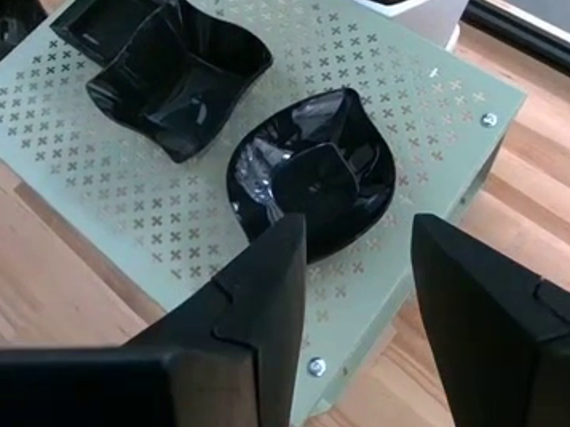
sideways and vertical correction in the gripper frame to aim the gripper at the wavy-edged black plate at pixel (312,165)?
Left by 0.013 meters, then down by 0.055 meters
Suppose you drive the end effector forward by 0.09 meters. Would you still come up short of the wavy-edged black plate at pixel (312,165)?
Yes
